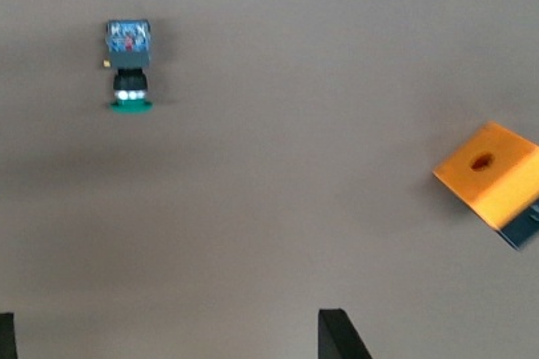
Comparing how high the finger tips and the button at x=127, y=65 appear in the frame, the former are lower.
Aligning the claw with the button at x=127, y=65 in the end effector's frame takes 4.8 cm left and 8.4 cm up.
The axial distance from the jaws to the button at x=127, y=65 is 27.5 cm.
